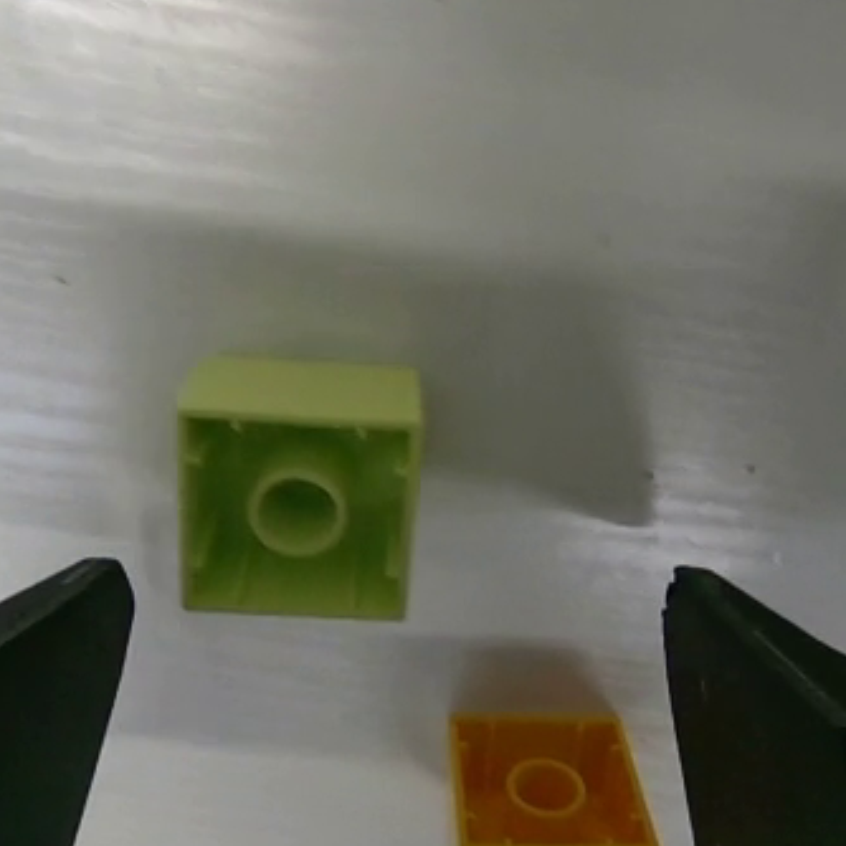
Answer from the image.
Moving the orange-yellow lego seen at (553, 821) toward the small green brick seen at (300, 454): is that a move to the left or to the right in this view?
left
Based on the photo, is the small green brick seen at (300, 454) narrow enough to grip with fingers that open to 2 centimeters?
no
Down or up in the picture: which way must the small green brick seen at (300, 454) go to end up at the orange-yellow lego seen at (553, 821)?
down
